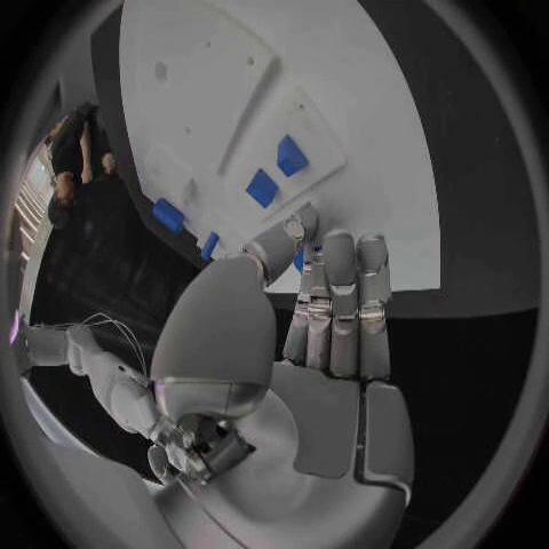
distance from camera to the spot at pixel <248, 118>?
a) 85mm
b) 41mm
a)
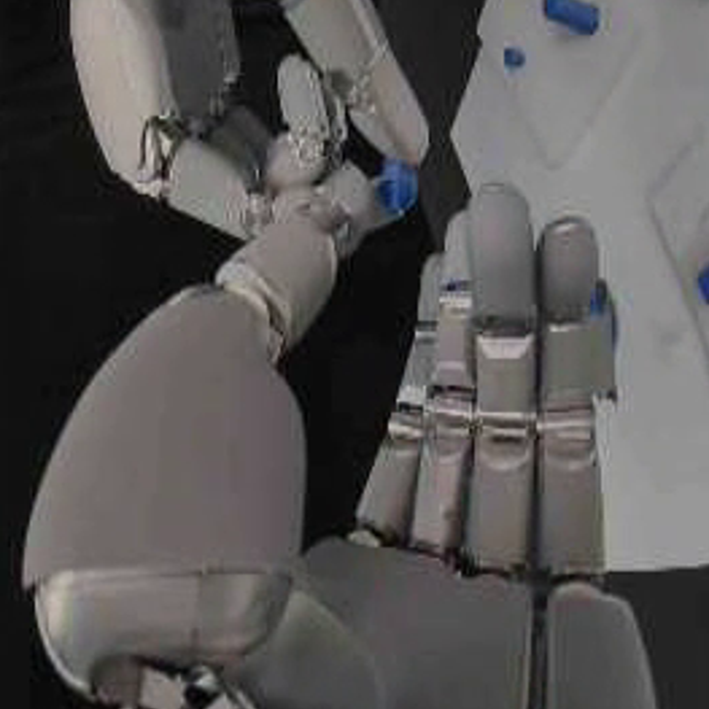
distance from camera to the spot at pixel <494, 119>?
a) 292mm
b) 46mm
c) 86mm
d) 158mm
a)
